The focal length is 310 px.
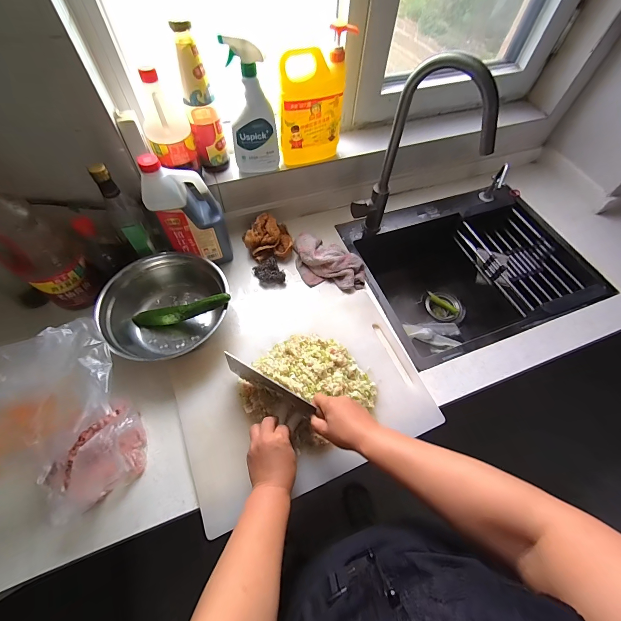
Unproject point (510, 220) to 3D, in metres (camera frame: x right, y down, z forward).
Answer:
(0.643, -0.289, 0.990)

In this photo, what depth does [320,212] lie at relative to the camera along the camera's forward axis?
919mm

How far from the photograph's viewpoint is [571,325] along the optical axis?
2.456 feet

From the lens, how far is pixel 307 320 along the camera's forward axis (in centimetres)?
71.5

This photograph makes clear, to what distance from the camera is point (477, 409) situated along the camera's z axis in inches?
73.03

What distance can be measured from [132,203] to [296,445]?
0.60 metres

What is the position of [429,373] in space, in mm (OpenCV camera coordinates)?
(259, 137, 671)

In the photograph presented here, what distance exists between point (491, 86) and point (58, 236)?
81.2 centimetres

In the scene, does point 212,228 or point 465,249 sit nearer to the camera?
point 212,228

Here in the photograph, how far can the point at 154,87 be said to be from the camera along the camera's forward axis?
56.1 cm

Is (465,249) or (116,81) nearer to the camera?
(116,81)

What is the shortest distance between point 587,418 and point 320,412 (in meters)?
1.71

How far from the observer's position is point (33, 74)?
583 mm

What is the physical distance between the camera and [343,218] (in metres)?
0.88

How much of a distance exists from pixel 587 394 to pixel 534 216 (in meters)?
1.13

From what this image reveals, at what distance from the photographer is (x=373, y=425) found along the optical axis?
0.47 m

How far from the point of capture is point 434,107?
92.8 cm

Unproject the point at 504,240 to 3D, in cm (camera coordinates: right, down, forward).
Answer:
(64.0, -23.0, 101.4)

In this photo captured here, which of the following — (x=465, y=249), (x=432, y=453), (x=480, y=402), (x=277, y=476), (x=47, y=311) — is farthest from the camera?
(x=480, y=402)

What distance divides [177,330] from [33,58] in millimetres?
573

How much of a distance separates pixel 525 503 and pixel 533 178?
110.8 cm

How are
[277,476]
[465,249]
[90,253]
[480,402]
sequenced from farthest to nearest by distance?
[480,402] → [465,249] → [90,253] → [277,476]

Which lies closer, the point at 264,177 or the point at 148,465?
the point at 148,465
